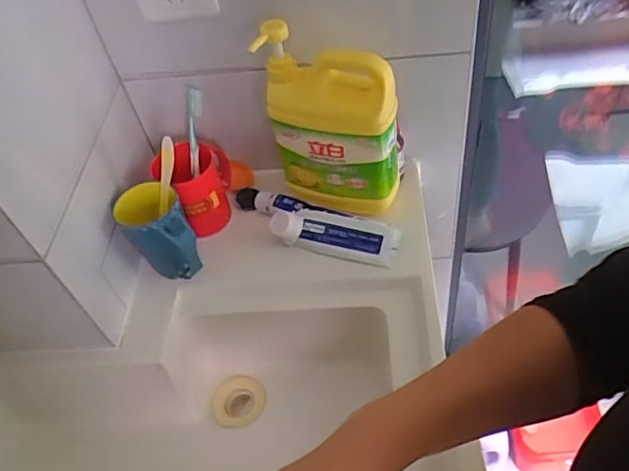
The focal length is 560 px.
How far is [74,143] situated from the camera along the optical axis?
0.713 m

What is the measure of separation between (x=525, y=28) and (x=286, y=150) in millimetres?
2236

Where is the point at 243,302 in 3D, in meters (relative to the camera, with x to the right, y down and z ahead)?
(-0.087, 0.083, 0.693)

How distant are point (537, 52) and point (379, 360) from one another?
90.38 inches

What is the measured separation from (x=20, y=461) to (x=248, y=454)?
274 mm

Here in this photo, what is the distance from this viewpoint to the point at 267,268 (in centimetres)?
72.2

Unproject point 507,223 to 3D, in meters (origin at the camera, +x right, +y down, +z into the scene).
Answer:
(0.727, -0.044, 2.076)

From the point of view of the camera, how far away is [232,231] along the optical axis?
2.495ft

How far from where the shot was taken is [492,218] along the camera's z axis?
2.019m

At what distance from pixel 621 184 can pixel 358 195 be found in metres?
1.897

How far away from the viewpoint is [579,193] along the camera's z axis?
2.182 metres

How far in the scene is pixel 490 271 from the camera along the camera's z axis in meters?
1.733

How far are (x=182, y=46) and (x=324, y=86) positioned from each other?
190 millimetres

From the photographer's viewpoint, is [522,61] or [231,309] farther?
[522,61]

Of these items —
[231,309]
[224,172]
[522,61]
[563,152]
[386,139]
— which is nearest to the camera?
[386,139]

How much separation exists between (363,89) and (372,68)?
26 mm

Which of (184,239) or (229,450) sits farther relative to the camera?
(229,450)

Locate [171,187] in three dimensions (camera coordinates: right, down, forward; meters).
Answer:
(-0.172, -0.057, 0.681)

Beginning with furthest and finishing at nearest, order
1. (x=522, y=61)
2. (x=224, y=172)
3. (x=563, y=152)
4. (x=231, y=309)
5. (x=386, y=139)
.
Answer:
(x=522, y=61) → (x=563, y=152) → (x=224, y=172) → (x=231, y=309) → (x=386, y=139)

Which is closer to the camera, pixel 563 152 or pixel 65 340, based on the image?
pixel 65 340

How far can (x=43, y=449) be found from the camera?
69.1 centimetres

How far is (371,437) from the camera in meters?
0.375

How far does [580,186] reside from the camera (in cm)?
217.0
